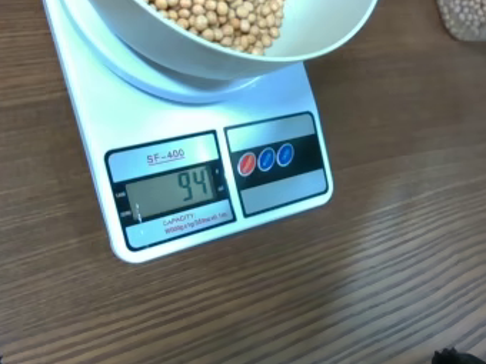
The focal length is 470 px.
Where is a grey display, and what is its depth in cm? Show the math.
Location: (179, 190)
Endpoints: (130, 203), (212, 182)
Size in the image = √((212 - 130)² + (203 - 182)²) = 85 px
True size ≈ 4.9 cm
Depth = focal length × true size / size in the image = 470 × 4.9 / 85 = 27.1 cm
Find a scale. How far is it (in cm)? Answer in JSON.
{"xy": [207, 152], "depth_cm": 27.0}
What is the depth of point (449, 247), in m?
0.372
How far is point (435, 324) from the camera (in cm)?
35.4
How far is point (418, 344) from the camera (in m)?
0.343
